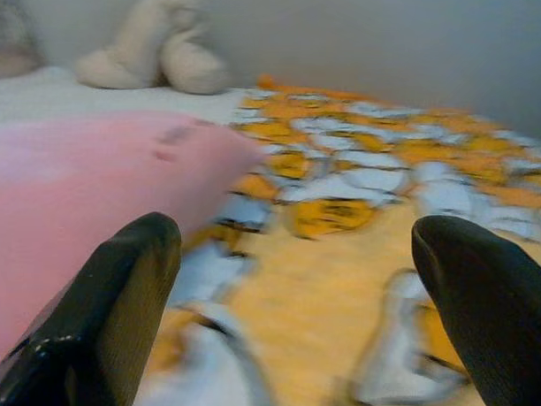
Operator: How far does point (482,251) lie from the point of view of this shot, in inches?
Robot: 3.0
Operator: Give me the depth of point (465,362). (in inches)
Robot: 3.2
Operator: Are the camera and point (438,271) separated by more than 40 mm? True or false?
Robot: true
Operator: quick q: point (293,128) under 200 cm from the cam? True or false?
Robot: true
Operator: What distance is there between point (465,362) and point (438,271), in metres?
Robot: 0.021
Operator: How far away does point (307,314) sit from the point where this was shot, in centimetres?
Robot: 30.7
